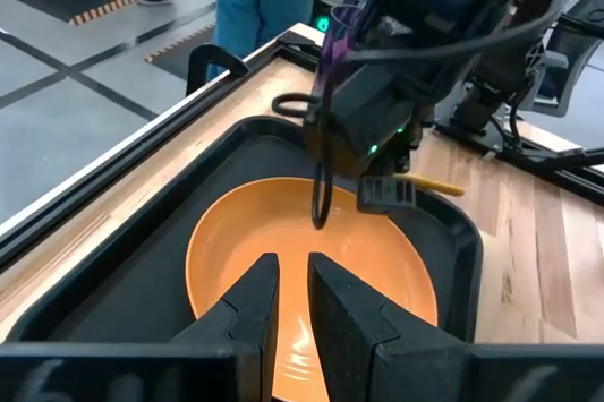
[request] What depth does the camera see the black tray @ [183, 197] at?
[reply] About 42.1 cm.
[request] lateral delta fingertips to the black tray @ [183, 197]
[reply] Left by 10.3 cm.
